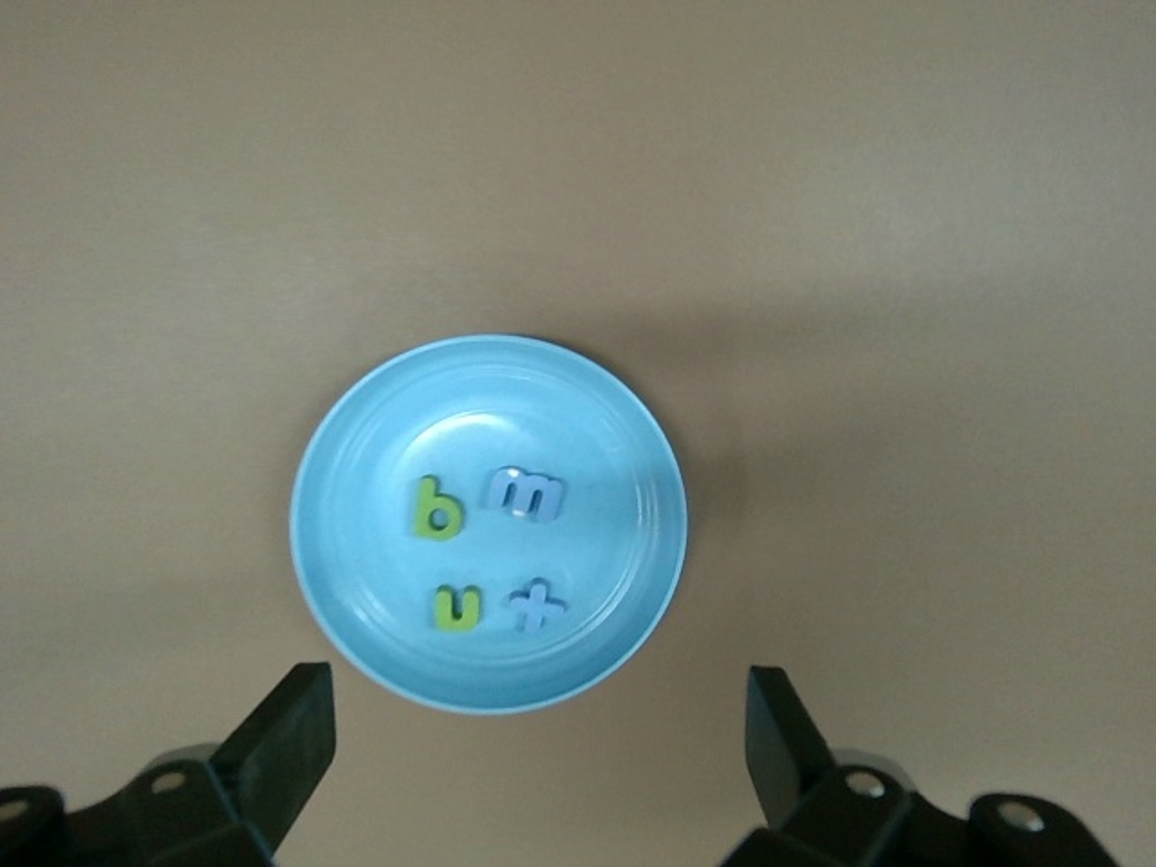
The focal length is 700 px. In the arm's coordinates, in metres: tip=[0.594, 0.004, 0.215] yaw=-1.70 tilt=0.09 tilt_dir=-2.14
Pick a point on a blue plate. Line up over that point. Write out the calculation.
Blue plate: pixel (488, 522)
Going straight down, the gripper lands at: (531, 508)
Offset right in the image ~ -0.024 m
Offset up in the image ~ -0.008 m
Image right, in the arm's axes = (cos(yaw), sin(yaw)) = (cos(-1.70), sin(-1.70)) = (-0.129, -0.992)
Image up, in the arm's axes = (-sin(yaw), cos(yaw)) = (0.992, -0.129)
Move = offset right * image right + offset up * image up = -0.024 * (-0.129, -0.992) + (-0.008) * (0.992, -0.129) = (-0.005, 0.025) m
New position = tip + move = (0.594, 0.004) + (-0.005, 0.025) = (0.589, 0.029) m
Distance to move = sqrt((-0.005)**2 + 0.025**2) = 0.025 m
Lined up to begin with (within 0.02 m)? 0.025 >= 0.02, so no
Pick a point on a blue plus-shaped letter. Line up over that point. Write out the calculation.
Blue plus-shaped letter: pixel (531, 604)
Going straight down, the gripper lands at: (531, 508)
Offset right in the image ~ -0.002 m
Offset up in the image ~ -0.053 m
Image right, in the arm's axes = (cos(yaw), sin(yaw)) = (cos(-1.70), sin(-1.70)) = (-0.129, -0.992)
Image up, in the arm's axes = (-sin(yaw), cos(yaw)) = (0.992, -0.129)
Move = offset right * image right + offset up * image up = -0.002 * (-0.129, -0.992) + (-0.053) * (0.992, -0.129) = (-0.052, 0.009) m
New position = tip + move = (0.594, 0.004) + (-0.052, 0.009) = (0.542, 0.013) m
Distance to move = sqrt((-0.052)**2 + 0.009**2) = 0.053 m
Lined up to begin with (within 0.02 m)? 0.053 >= 0.02, so no
